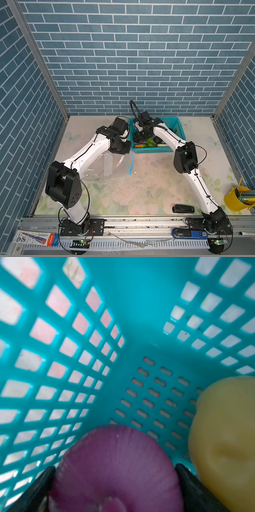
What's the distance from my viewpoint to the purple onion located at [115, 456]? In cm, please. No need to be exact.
About 7 cm.
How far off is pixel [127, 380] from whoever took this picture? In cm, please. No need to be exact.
About 12 cm.
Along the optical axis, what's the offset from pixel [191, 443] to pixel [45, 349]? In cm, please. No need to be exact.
About -3 cm.
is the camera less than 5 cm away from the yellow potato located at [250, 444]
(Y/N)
N.
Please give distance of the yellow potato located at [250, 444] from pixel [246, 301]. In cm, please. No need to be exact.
About 6 cm.
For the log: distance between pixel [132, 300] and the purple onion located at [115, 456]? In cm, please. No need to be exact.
About 8 cm.
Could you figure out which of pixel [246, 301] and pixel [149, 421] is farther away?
Pixel [149, 421].
